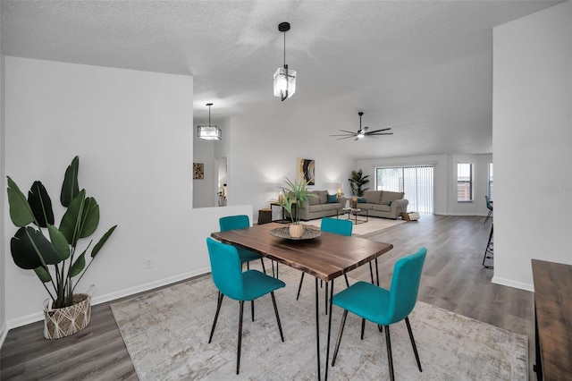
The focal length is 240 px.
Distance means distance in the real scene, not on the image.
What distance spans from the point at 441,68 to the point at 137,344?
5222 mm

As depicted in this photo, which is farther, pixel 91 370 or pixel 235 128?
pixel 235 128

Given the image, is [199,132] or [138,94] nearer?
[138,94]

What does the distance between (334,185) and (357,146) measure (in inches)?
67.4

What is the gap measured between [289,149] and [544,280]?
681cm

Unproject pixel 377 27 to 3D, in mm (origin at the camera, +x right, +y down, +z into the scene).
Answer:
(878, -1563, 2320)

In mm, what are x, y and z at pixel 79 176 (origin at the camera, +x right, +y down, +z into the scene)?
(-2040, -137, 2398)

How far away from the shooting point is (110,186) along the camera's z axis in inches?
100

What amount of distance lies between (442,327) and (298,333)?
47.3 inches

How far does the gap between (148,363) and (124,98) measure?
2515 millimetres

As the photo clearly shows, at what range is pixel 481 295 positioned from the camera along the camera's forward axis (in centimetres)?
256

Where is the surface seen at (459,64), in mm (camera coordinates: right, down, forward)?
(2671, -1929, 3721)

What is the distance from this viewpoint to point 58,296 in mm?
2000

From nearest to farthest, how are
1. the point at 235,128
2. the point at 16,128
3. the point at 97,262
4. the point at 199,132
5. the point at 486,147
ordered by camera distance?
the point at 16,128 → the point at 97,262 → the point at 199,132 → the point at 235,128 → the point at 486,147

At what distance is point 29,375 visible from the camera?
5.11ft

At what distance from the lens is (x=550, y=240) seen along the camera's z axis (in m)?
2.46

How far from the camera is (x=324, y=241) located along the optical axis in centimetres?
200

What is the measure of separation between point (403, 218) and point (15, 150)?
843 centimetres

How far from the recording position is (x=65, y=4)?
5.71 feet

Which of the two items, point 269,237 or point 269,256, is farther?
point 269,237

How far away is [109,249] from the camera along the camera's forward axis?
256 cm

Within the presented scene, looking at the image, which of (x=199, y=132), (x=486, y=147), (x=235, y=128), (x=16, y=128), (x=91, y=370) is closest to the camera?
(x=91, y=370)

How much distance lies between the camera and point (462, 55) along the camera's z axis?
10.4 feet
